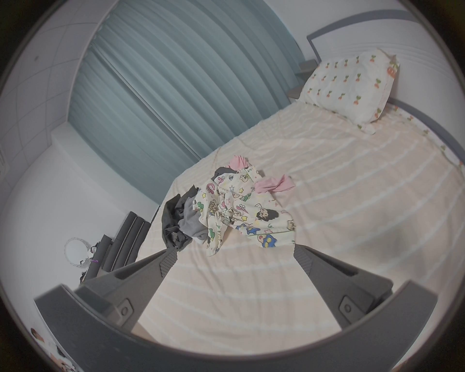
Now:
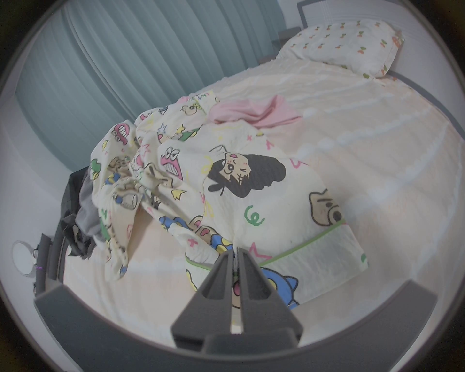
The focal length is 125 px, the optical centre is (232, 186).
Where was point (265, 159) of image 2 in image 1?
[272, 210]
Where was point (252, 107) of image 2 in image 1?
[273, 182]
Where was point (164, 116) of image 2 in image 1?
[232, 181]
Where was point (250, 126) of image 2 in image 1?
[270, 195]
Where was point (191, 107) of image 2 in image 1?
[245, 177]
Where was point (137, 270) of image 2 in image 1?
[226, 248]
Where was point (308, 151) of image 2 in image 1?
[290, 207]
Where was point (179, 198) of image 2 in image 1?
[245, 220]
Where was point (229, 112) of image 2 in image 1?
[262, 189]
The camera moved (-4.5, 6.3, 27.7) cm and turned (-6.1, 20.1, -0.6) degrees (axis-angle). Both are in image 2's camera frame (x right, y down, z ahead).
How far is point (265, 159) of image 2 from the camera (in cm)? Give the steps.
Same point in image 1: (272, 210)
Lens distortion: small
With the camera's turn undone = (272, 210) rotated by (6.1, -20.1, 0.6) degrees = (226, 196)
Parallax in x = 226 - 265 = -39 px
Pixels from centre = 226 - 232 = -6 px
Depth = (focal length · move right - pixels from centre · move ahead) / parallax = (125 · (-4.5) - (-6) · 27.7) / (-39) = (-562.5 - (-166.2)) / (-39) = -396.3 / (-39) = 10.2 cm
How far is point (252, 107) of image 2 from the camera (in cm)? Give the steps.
Same point in image 1: (273, 182)
Lens distortion: too large to triangulate
Depth ≈ 17.0 cm
